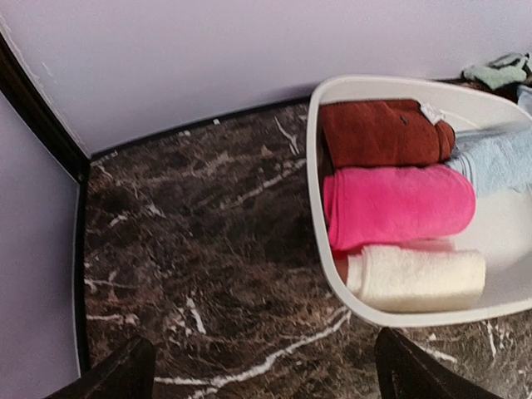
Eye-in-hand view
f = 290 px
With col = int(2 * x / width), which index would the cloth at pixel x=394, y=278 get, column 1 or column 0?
column 1
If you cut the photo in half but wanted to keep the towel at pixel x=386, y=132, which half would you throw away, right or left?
left
